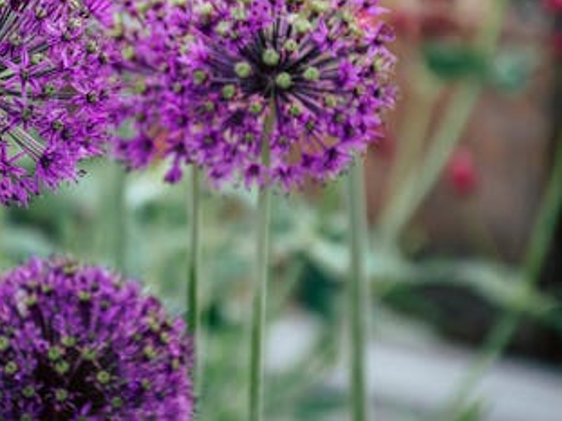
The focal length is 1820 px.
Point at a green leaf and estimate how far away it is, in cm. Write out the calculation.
Pixel: (479, 65)
Opposite edges: (423, 55), (532, 71)
Apparent span = √((532 - 423)² + (71 - 55)²) = 110 px
Real span ≈ 5.1 cm
Distance = focal length × real span / apparent span = 1820 × 5.1 / 110 = 84.4 cm
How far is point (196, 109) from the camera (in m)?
0.523
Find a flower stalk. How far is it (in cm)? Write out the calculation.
Pixel: (259, 306)
Opposite edges: (253, 420), (266, 187)
Apparent span = √((266 - 253)² + (420 - 187)²) = 233 px
Real span ≈ 6.8 cm
Distance = focal length × real span / apparent span = 1820 × 6.8 / 233 = 53.1 cm
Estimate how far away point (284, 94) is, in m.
0.524
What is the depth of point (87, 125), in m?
0.500
